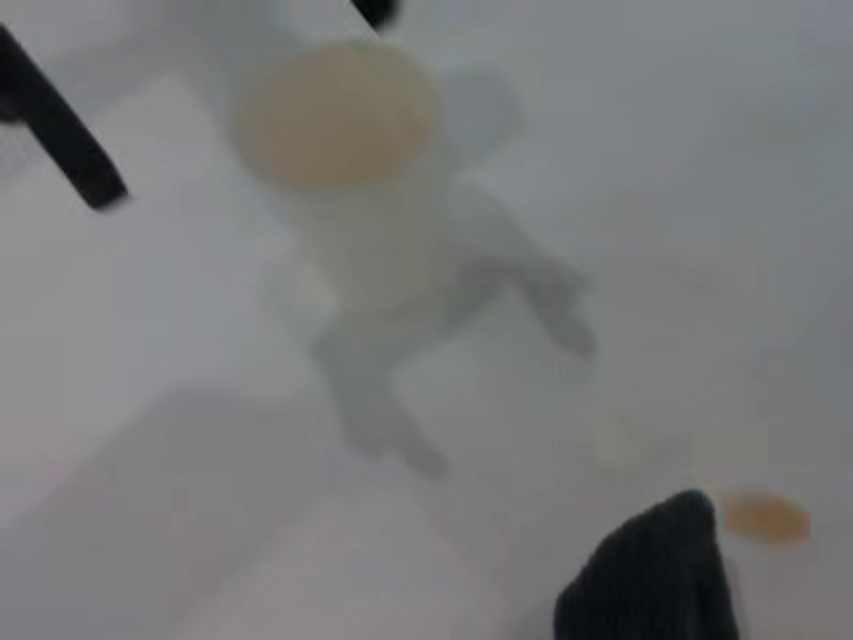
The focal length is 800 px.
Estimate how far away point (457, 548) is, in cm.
26.9
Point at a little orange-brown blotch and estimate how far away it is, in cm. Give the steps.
Location: (763, 515)
Edge pixels: (725, 519), (809, 519)
Size in the image = 809 - 725 = 84 px
Physical size ≈ 2.6 cm
Distance from the camera = focal length · physical size / size in the image = 800 · 2.6 / 84 = 24.8 cm
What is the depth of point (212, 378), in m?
0.316
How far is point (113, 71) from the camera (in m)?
0.425
